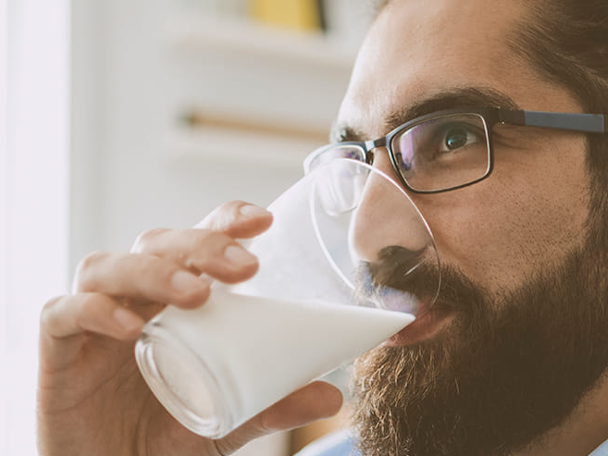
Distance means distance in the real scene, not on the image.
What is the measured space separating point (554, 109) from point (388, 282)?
0.41 metres

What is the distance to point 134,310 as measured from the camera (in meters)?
0.82

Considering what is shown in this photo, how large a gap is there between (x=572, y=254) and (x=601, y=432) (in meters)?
0.22

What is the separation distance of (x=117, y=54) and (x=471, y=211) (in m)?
1.93

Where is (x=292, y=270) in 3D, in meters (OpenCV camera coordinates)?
(-0.01, 0.04, 0.74)

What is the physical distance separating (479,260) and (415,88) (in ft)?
0.75

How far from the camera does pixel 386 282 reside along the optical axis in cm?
76

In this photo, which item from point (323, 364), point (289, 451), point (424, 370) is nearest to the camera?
point (323, 364)

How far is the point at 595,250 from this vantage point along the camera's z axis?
3.36 feet

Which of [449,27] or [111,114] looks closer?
[449,27]

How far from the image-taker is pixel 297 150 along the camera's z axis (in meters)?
2.84

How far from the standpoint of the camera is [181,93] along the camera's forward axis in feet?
8.98

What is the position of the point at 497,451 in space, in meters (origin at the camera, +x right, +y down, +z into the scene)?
(0.22, 0.26, 0.97)

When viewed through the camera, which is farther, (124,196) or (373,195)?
(124,196)

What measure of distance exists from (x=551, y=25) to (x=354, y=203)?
1.46 ft

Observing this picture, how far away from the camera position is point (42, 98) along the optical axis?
2.54m

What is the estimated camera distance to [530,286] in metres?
0.96

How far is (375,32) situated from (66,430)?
2.10 ft

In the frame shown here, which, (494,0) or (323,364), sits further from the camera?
(494,0)

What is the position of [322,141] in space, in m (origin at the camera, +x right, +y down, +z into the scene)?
(0.06, -0.30, 2.92)

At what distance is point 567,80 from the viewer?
1064 mm

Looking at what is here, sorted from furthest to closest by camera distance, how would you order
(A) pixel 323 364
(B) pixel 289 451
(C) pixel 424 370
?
(B) pixel 289 451 > (C) pixel 424 370 > (A) pixel 323 364

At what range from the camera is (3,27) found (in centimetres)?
251
